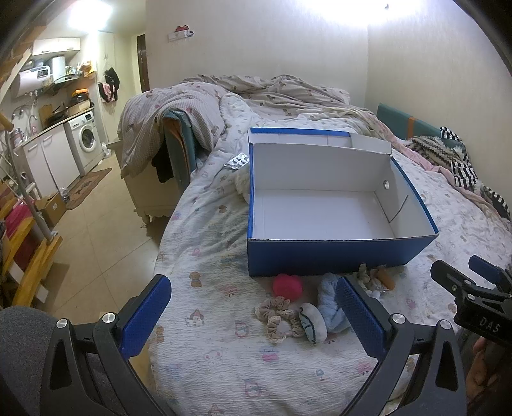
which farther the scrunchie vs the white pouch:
scrunchie
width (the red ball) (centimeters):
4.7
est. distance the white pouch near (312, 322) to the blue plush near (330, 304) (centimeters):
3.7
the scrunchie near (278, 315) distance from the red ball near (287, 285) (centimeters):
4.8
